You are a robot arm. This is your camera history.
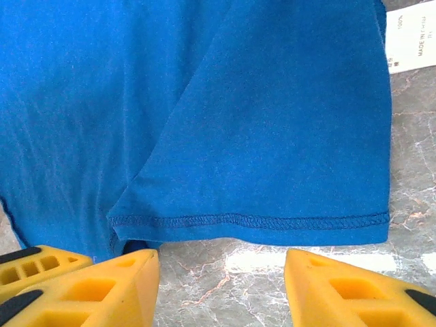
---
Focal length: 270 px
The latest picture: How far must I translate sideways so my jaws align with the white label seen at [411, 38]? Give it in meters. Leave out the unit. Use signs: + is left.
-0.095
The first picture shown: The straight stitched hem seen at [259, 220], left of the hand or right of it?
right
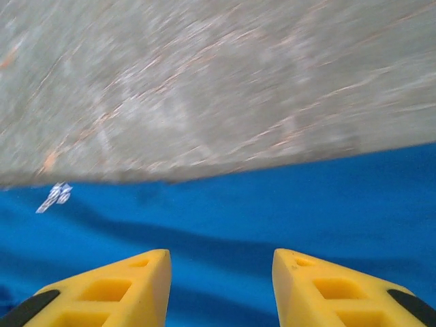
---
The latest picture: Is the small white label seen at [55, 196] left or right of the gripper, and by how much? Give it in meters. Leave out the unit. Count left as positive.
0.129
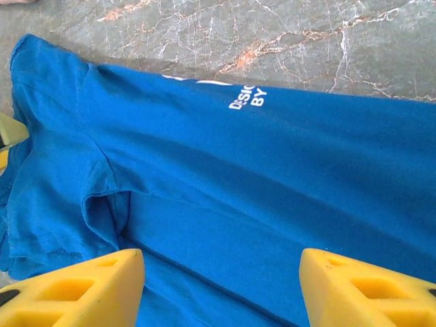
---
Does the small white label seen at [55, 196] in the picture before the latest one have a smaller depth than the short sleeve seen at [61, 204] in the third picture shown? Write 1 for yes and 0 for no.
1
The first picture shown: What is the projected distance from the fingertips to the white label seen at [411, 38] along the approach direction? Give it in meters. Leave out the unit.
0.078
